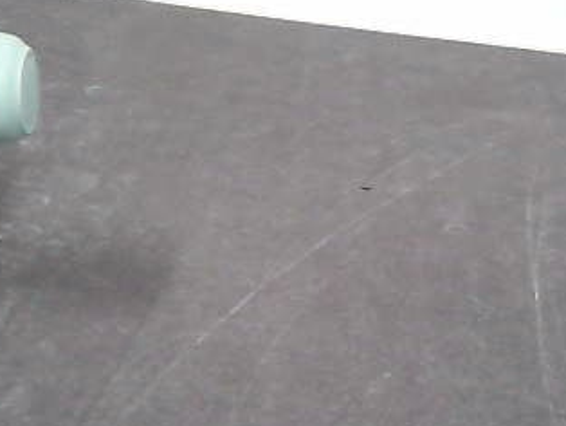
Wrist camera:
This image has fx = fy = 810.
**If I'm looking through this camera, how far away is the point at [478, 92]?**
Approximately 0.616 meters.

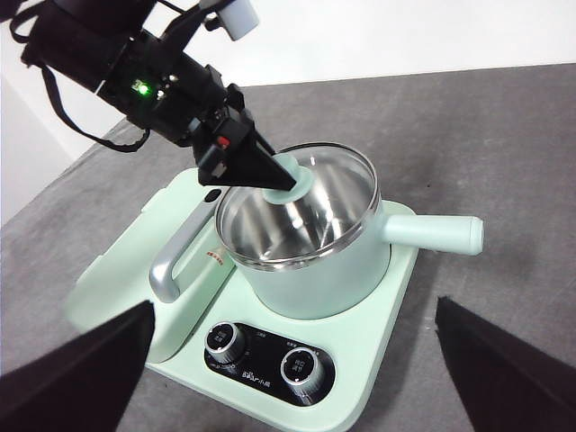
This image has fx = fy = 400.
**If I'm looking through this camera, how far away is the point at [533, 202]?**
Approximately 0.467 meters.

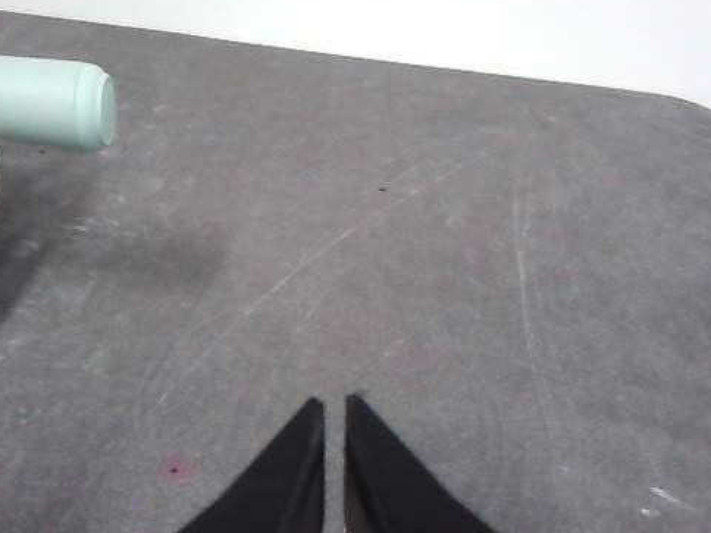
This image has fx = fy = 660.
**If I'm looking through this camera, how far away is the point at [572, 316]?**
Approximately 0.368 meters.

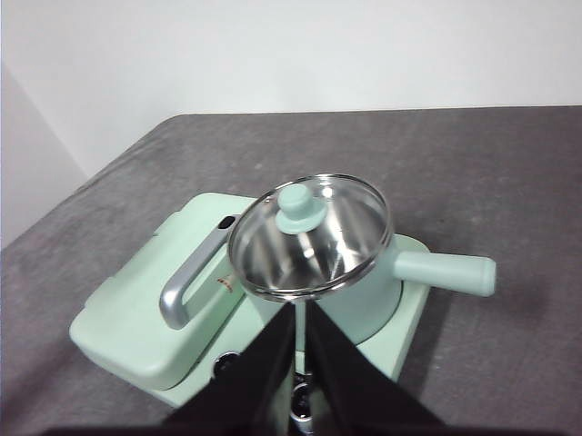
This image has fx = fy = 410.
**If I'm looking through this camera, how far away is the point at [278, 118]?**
Approximately 0.909 meters.

